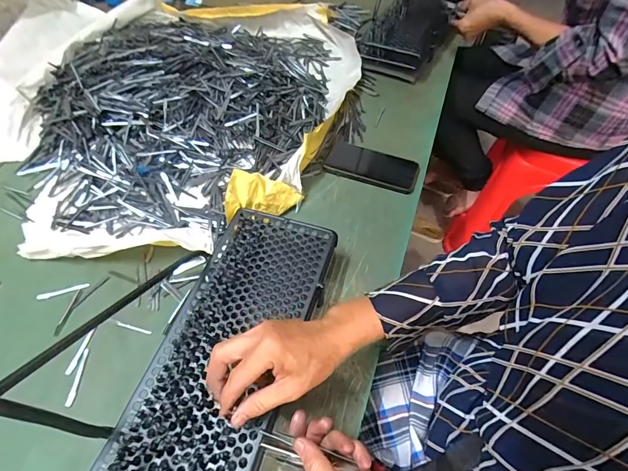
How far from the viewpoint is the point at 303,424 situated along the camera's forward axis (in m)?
0.337

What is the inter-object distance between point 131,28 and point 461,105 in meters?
0.892

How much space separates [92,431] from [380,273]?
1.246 feet

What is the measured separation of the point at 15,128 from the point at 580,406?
3.055ft

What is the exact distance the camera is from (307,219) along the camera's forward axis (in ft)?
1.839

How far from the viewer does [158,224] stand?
56.7cm

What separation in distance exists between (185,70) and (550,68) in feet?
2.351

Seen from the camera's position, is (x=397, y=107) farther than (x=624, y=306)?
Yes

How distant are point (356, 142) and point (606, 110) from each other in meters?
0.526

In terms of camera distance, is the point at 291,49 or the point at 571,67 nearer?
the point at 571,67

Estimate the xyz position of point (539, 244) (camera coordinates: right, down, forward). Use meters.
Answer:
(0.204, 0.008, 0.317)

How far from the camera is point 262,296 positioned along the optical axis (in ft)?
1.391

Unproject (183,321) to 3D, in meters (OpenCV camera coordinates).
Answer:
(-0.150, 0.098, 0.402)

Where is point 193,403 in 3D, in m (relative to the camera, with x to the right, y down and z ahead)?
(-0.121, 0.169, 0.351)

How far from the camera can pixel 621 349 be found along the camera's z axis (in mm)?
222

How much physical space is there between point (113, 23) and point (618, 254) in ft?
3.289

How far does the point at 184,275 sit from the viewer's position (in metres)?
0.516

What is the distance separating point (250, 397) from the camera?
1.037ft

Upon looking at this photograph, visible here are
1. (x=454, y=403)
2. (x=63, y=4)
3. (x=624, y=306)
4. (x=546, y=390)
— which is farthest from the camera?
(x=63, y=4)

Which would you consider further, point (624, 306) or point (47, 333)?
point (47, 333)

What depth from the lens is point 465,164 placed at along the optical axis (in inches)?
43.88

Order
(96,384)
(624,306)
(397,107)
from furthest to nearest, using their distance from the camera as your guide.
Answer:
(397,107), (96,384), (624,306)

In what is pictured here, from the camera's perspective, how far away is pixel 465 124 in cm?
106.0
